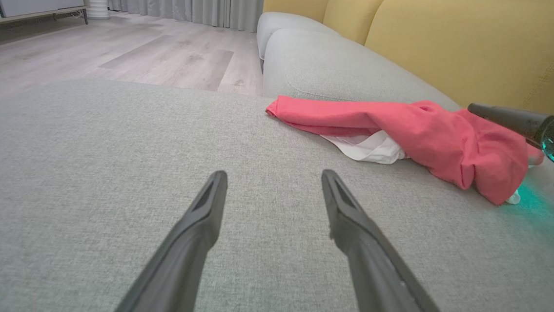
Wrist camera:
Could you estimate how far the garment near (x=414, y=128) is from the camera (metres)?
0.239 metres
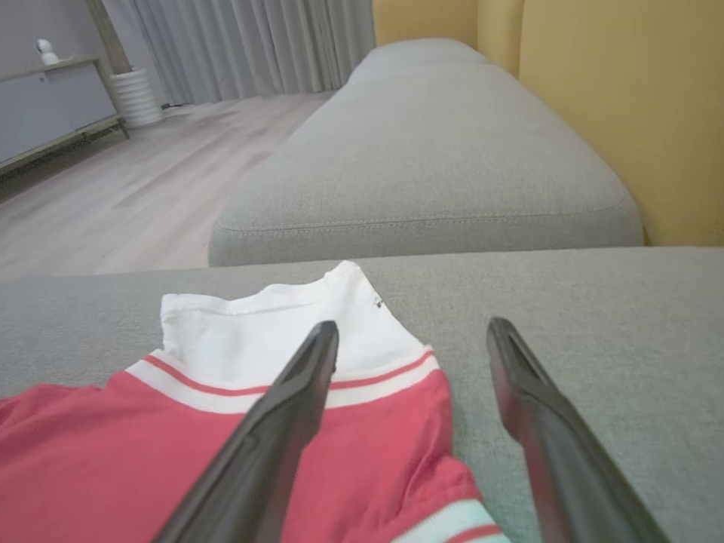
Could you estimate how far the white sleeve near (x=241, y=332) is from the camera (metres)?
0.218 metres
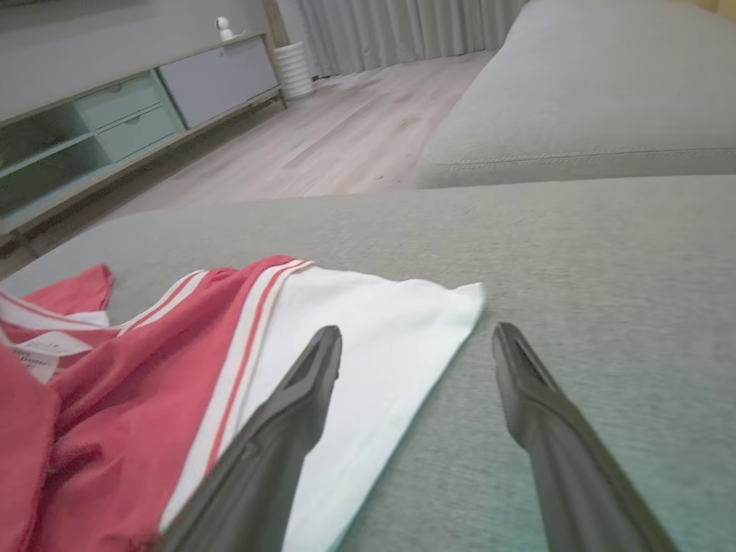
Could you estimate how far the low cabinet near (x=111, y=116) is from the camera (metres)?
1.898 metres
